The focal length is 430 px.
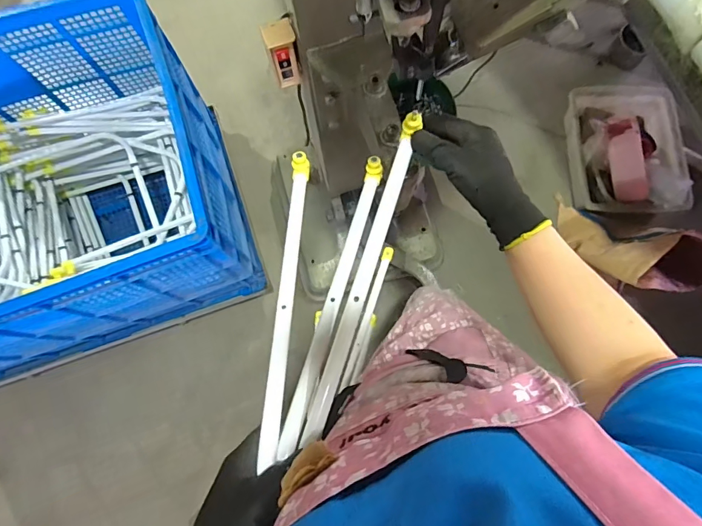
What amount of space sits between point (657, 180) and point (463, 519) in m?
1.729

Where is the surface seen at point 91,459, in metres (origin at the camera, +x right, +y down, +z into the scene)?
(-0.806, 0.610, 1.375)

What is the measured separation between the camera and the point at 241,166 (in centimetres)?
160.3

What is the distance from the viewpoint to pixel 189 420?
54.23 inches

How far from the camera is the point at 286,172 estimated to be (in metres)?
1.473

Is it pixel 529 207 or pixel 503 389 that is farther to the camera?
pixel 529 207

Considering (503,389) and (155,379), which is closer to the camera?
(503,389)

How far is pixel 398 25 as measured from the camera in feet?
0.848

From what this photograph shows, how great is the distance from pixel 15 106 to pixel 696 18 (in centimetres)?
157.8

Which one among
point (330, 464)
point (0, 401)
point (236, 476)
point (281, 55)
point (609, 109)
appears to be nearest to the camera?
point (330, 464)

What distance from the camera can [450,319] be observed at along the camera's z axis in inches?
28.36

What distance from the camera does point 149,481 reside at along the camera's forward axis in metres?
1.357

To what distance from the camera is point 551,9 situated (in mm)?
263

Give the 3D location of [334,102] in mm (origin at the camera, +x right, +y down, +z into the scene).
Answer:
(-29, -279, 737)

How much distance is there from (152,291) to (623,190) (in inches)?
59.83

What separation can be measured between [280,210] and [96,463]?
0.986 m

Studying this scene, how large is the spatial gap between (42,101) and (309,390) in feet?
4.217

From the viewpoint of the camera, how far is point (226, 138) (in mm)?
1616

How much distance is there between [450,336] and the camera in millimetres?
688

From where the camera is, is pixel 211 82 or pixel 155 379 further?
pixel 211 82

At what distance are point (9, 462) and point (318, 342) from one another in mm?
1496

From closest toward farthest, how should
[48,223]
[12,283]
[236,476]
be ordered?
1. [236,476]
2. [12,283]
3. [48,223]

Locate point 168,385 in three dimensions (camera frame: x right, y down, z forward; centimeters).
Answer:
(-57.6, 38.7, 138.6)
